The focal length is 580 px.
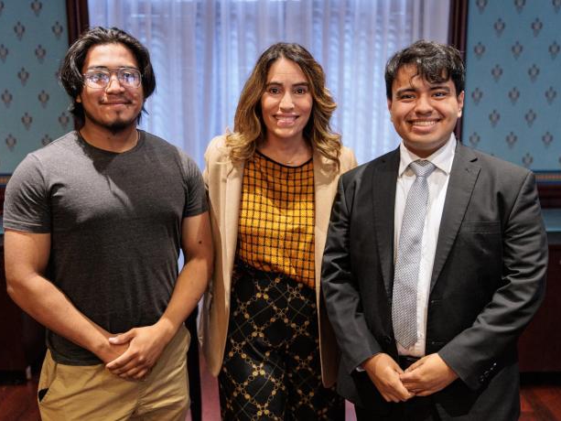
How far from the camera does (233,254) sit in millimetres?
1762

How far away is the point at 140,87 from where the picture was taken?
5.20ft

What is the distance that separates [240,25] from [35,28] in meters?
1.09

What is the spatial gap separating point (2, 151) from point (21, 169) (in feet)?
6.39

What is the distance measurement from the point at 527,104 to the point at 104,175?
2.50 meters

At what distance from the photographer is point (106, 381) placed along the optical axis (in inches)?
62.1

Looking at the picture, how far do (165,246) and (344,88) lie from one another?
1.88 metres

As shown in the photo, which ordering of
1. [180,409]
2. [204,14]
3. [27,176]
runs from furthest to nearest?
1. [204,14]
2. [180,409]
3. [27,176]

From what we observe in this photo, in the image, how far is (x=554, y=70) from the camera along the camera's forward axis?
3.12 metres

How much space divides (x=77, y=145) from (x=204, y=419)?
1.50 meters

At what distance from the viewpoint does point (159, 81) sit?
315 centimetres

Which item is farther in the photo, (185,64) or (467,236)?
(185,64)

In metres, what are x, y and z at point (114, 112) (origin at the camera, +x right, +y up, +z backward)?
(-0.43, 0.26, -1.51)

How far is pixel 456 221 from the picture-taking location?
4.76 feet

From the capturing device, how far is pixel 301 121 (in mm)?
1796

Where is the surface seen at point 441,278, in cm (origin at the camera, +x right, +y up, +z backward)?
(41, -17, -146)

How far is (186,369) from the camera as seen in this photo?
1791mm

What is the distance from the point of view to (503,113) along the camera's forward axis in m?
3.17

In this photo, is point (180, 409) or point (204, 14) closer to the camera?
point (180, 409)

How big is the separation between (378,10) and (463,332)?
6.98 feet

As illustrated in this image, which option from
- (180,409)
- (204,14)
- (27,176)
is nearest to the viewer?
(27,176)

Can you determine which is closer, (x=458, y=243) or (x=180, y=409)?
(x=458, y=243)

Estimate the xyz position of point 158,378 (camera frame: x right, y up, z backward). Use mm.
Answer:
(-353, -487, -1671)
